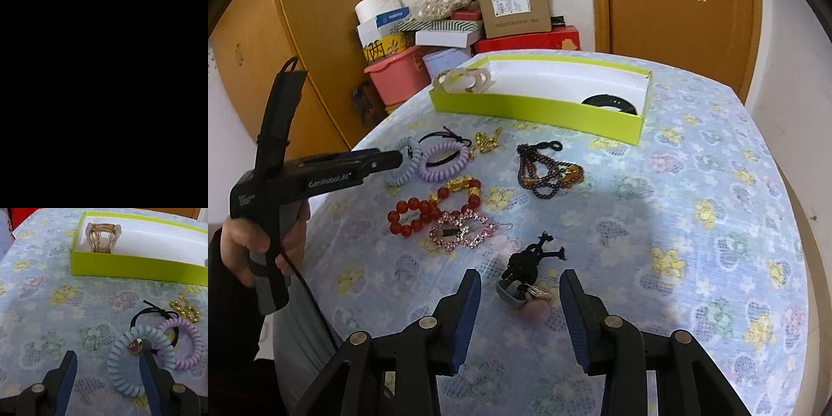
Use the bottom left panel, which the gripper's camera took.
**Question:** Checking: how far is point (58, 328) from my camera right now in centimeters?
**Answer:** Approximately 15.4 cm.

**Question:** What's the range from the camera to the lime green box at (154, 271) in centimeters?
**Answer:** Maybe 19.7 cm.

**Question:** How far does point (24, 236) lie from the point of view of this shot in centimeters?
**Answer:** It's roughly 27.0 cm from the lens.

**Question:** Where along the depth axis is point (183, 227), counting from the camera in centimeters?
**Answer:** Around 29.0 cm.

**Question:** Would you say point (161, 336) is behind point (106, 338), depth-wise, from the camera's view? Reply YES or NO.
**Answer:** NO

